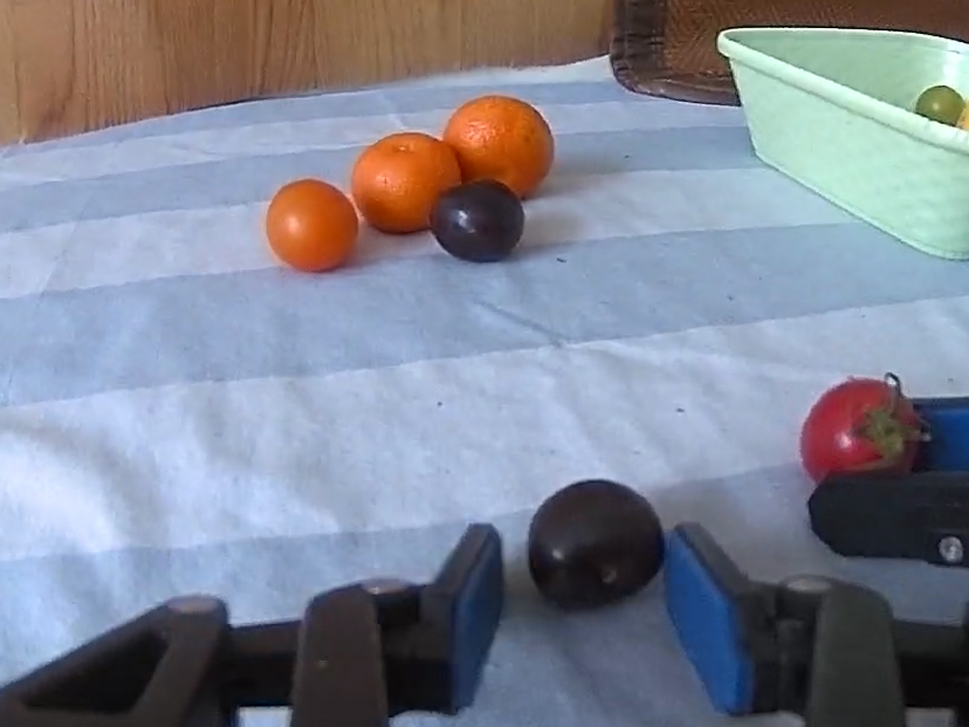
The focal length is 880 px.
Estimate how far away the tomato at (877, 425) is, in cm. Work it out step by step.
Real size ≈ 2.7 cm
Edges: (801, 433), (922, 421)
Apparent size = √((922 − 801)² + (433 − 421)²) = 122 px
Distance from the camera = focal length × real size ÷ apparent size = 880 × 2.7 ÷ 122 = 19.5 cm
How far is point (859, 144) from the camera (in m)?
0.314
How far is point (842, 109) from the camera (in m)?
0.312
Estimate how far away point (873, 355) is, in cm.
25.1
